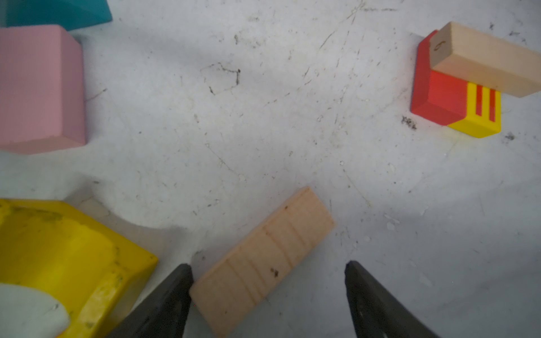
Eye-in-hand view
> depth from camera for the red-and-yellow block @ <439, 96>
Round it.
About 13 centimetres
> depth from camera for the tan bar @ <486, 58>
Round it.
About 12 centimetres
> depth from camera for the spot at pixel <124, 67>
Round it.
About 12 centimetres
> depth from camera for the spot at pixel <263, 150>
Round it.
About 12 centimetres
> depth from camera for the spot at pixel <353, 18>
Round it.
About 15 centimetres
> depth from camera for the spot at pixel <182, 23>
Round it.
About 13 centimetres
